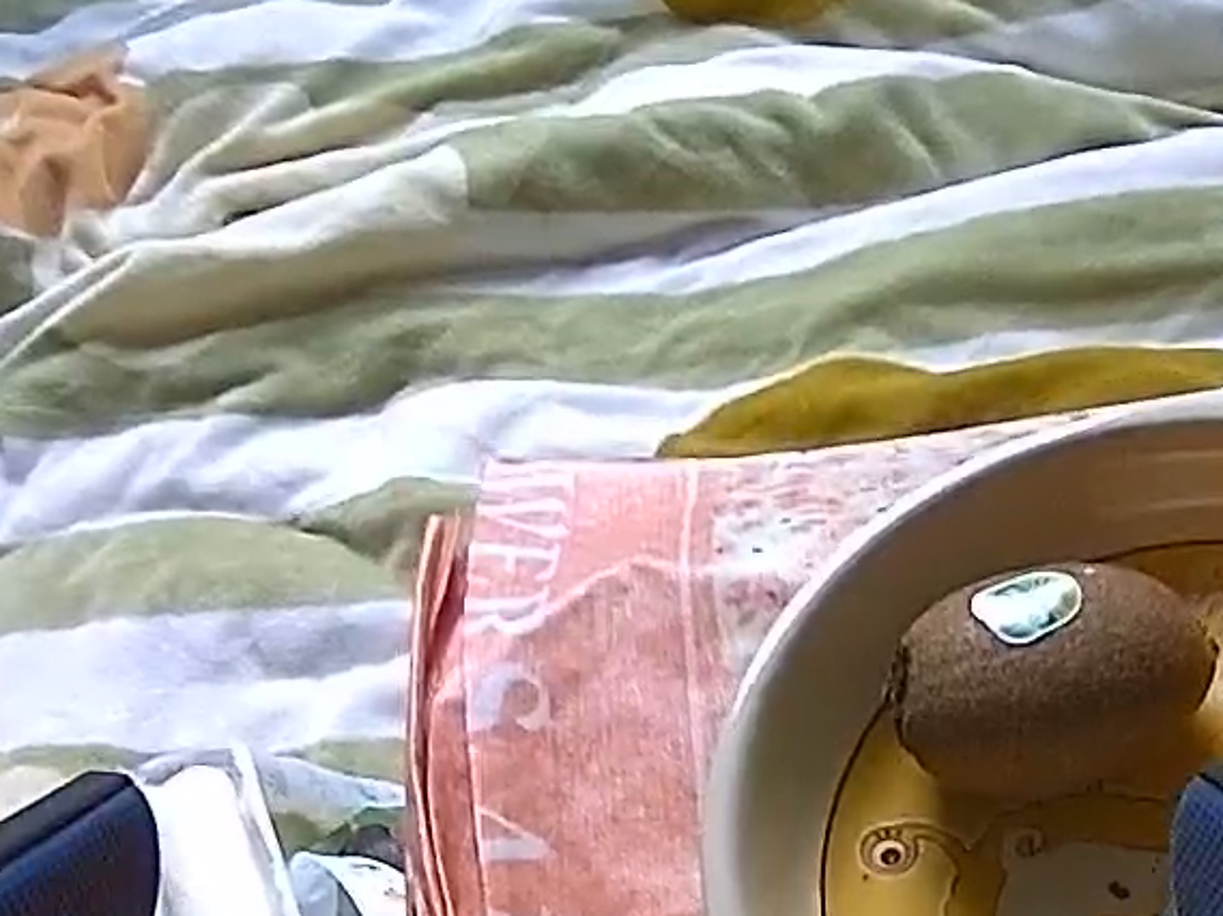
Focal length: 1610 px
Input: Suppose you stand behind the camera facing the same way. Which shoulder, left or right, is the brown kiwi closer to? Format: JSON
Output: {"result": "right"}
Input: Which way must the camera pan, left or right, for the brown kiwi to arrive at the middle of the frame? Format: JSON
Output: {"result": "right"}
